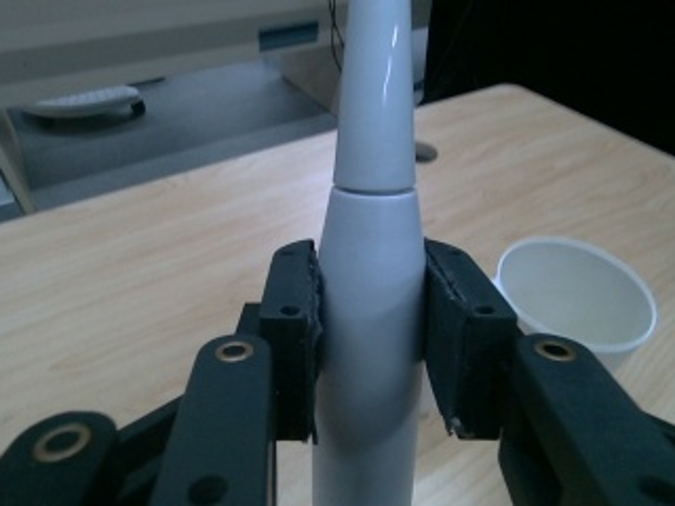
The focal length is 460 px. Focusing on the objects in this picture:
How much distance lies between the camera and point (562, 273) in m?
0.266

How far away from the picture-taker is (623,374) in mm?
312

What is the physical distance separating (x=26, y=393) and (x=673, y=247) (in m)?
0.518

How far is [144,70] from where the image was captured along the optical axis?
1.256 metres

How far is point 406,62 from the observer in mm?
87

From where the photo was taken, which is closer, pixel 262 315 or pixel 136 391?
pixel 262 315

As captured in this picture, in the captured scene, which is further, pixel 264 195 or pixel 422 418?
pixel 264 195

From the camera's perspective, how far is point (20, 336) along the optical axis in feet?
1.010

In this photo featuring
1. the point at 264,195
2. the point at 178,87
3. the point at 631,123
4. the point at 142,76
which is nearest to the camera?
the point at 264,195

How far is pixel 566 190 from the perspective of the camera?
47.1 centimetres

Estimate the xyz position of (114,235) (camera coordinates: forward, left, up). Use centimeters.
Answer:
(38.9, 19.3, 1.6)

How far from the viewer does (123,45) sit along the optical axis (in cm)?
118.9

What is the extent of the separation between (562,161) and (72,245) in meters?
0.499

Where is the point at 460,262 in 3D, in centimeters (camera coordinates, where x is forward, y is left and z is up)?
(9.6, -2.6, -0.2)

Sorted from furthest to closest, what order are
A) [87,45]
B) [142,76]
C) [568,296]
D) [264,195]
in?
[142,76] → [87,45] → [264,195] → [568,296]

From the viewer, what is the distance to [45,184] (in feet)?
4.565

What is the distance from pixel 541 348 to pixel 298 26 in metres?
1.551

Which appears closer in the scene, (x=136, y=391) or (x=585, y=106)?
(x=136, y=391)

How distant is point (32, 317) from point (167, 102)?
171.9cm

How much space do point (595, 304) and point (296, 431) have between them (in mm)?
239

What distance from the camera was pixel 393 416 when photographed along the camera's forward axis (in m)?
0.100

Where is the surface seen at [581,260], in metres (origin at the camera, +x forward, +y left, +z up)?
(0.258, -0.134, -0.004)
